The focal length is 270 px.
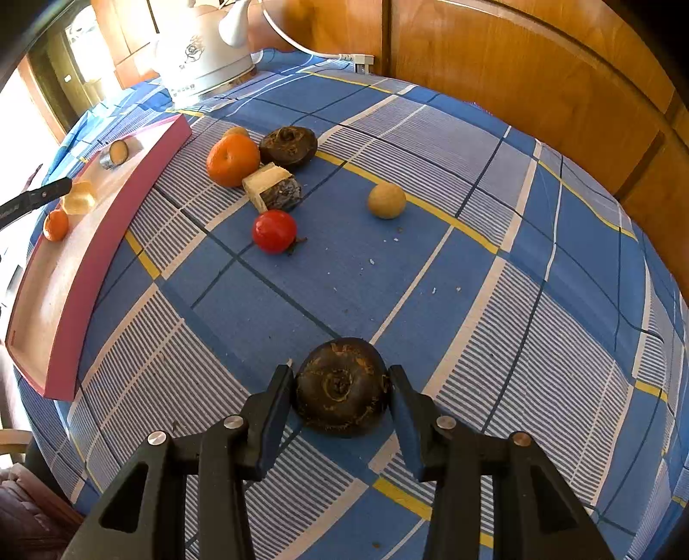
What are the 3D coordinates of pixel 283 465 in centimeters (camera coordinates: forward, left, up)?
(11.0, 2.7, -8.1)

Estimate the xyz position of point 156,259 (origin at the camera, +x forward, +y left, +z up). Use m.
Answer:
(0.157, 0.132, 0.030)

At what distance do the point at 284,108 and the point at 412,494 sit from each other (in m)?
0.34

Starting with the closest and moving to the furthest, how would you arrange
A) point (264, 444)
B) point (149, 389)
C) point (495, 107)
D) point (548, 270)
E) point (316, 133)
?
1. point (264, 444)
2. point (149, 389)
3. point (548, 270)
4. point (316, 133)
5. point (495, 107)

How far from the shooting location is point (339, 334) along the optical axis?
137 millimetres

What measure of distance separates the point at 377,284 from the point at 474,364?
0.231 ft

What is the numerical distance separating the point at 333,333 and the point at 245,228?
9.3 cm

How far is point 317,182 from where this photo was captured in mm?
181

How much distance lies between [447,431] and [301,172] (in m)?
0.19

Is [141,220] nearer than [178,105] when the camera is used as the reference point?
Yes

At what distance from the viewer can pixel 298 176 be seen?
18.4 cm

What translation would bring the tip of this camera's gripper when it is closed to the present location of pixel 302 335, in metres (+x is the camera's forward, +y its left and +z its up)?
(0.008, 0.020, 0.018)

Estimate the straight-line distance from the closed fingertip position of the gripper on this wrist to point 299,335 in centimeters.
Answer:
3.0

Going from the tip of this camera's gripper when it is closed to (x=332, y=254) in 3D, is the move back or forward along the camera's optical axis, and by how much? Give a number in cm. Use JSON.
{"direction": "forward", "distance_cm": 2.7}

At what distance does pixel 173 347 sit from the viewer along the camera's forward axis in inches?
5.28

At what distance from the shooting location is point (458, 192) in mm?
173

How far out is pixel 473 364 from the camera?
5.00 inches

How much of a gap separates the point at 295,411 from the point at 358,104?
0.952 ft

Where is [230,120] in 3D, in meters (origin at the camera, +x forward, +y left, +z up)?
(0.224, 0.119, 0.199)

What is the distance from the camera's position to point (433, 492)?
0.10 metres

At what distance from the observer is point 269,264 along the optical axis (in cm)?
15.4

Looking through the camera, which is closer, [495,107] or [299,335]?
[299,335]

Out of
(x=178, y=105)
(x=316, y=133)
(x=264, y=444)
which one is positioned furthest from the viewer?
(x=178, y=105)

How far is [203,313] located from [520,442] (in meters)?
0.16

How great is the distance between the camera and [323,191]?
6.97 inches

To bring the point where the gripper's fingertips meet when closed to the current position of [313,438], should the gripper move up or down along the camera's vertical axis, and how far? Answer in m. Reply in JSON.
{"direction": "down", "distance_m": 0.030}

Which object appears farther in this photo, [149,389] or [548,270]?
[548,270]
